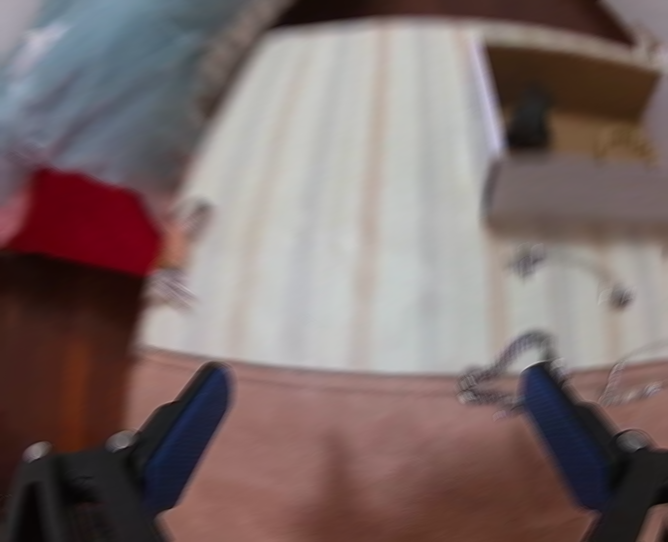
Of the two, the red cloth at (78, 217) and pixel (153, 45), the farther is the red cloth at (78, 217).
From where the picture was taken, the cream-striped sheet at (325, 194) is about 25.8 cm away.
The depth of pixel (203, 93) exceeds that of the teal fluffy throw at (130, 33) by 13.9 cm.
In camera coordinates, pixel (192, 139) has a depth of 37.5 cm.
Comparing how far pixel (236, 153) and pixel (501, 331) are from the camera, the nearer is pixel (501, 331).
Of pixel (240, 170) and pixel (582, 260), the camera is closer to pixel (582, 260).
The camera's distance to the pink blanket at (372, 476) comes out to 18.0 cm.
